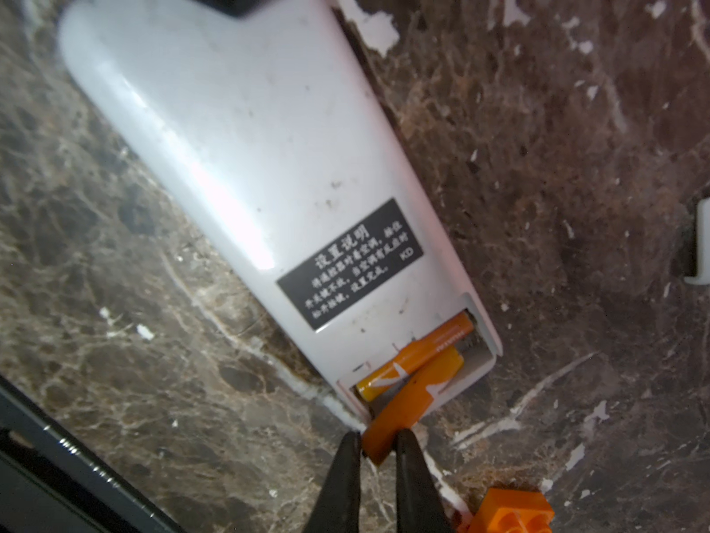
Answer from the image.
Suppose the white oblong plastic remote control gets packed so it sits right over the thin orange cylindrical battery at x=414, y=392. In the photo, does the white oblong plastic remote control move left or right? right
If this picture were rotated 180 degrees, would the white oblong plastic remote control end up to the right or left of the thin orange cylindrical battery at x=414, y=392? right
